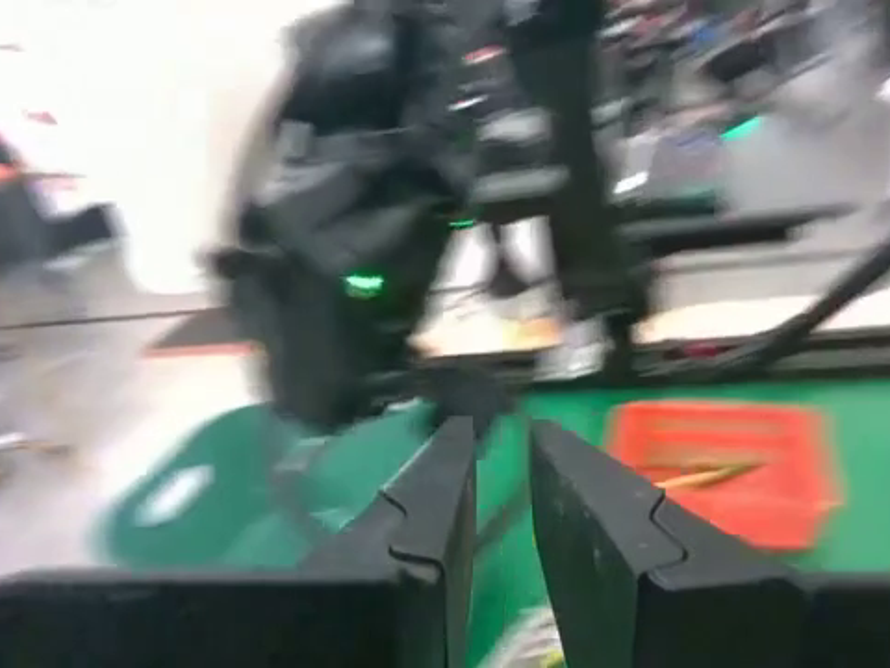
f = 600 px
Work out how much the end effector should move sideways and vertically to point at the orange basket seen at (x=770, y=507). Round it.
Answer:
right 22 cm, then down 20 cm
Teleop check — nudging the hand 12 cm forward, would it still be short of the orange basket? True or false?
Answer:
true
